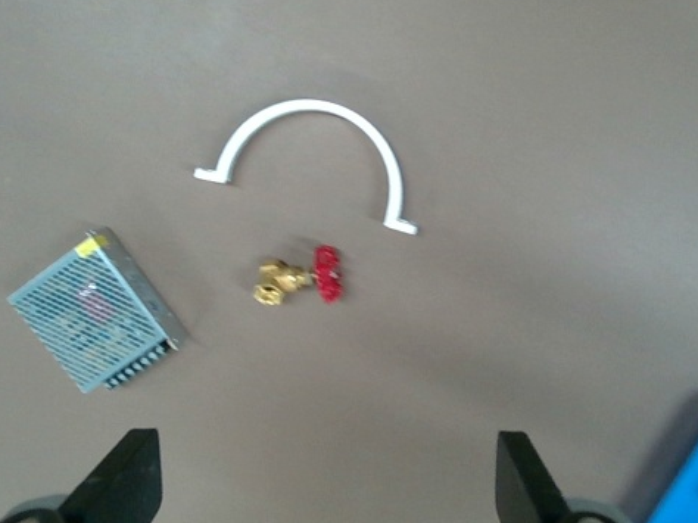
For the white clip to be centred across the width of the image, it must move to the right.
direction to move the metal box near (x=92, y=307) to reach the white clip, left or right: right
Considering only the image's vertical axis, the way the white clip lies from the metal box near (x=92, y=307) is up.
